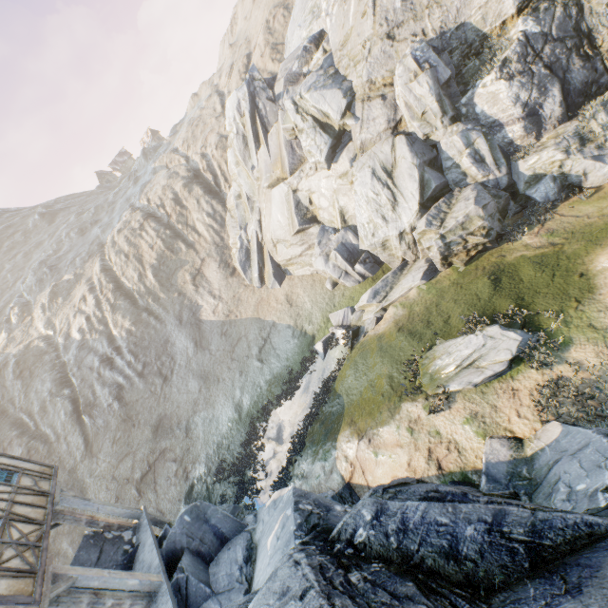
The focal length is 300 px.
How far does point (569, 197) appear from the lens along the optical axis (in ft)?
40.3

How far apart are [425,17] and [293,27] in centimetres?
1861

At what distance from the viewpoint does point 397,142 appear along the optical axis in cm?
1653

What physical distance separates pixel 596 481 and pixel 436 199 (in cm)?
1368

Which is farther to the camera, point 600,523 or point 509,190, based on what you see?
point 509,190

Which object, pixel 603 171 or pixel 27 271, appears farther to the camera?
pixel 27 271

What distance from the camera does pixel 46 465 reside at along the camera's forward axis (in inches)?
414

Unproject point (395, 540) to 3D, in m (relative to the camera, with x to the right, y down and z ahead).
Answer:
(1.57, 4.05, 5.21)

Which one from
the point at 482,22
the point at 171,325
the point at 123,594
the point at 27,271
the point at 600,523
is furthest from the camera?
the point at 27,271

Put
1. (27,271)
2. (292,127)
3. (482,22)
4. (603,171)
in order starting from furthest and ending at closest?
(27,271) > (292,127) > (482,22) > (603,171)

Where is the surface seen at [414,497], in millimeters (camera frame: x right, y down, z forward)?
(2048, 3577, 5625)

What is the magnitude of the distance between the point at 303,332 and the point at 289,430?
259 inches

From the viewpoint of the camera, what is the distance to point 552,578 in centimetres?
359

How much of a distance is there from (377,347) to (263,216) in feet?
53.6

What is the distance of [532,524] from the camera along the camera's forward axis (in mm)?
4289

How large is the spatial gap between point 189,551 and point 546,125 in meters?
21.3

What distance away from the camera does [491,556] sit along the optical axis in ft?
14.3

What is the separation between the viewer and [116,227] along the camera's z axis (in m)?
43.6

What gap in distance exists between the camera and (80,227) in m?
56.9

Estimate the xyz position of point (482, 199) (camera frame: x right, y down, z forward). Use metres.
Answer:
(7.48, -4.41, 12.76)

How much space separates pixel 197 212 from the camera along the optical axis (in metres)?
35.1

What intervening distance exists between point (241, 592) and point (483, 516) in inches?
292

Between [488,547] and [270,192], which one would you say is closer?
[488,547]
